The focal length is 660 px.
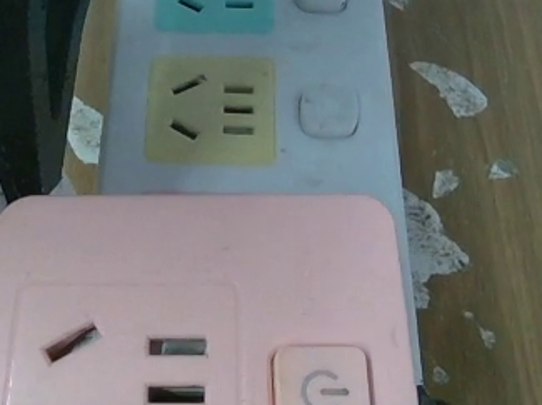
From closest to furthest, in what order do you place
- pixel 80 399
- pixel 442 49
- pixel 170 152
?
pixel 80 399 → pixel 170 152 → pixel 442 49

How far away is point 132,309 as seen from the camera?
0.09 meters

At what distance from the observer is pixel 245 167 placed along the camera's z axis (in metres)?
0.17

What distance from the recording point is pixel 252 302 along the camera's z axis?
9.0 cm

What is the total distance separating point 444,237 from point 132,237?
0.417 ft

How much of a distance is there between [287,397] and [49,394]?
0.03m

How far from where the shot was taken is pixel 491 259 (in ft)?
0.65

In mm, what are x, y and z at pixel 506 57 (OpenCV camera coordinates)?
(78, -48, 230)

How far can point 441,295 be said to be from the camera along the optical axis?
190 mm

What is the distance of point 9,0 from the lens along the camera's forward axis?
0.09m

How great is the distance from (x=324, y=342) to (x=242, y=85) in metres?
0.10

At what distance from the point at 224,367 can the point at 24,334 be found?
28mm

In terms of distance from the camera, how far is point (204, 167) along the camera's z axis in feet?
0.54

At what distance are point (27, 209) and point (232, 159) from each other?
0.259 feet

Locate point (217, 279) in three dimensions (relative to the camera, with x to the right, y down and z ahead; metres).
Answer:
(-0.008, 0.011, 0.091)

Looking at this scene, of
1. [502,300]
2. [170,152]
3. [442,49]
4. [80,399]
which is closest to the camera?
[80,399]

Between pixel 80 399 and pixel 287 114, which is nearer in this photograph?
pixel 80 399

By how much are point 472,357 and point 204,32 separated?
0.380 feet

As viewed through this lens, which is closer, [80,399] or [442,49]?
[80,399]

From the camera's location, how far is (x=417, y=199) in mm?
203

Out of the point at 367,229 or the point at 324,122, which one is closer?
the point at 367,229

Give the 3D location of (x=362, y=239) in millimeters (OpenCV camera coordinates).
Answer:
(13, 5, 96)

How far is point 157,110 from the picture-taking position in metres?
0.17
